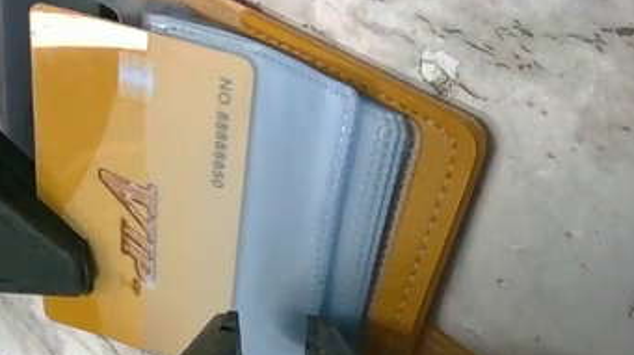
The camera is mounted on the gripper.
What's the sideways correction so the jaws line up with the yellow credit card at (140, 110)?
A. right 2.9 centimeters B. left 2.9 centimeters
B
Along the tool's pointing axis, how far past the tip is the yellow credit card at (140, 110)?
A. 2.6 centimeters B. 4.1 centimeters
B
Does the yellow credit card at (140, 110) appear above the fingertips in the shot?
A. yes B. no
A
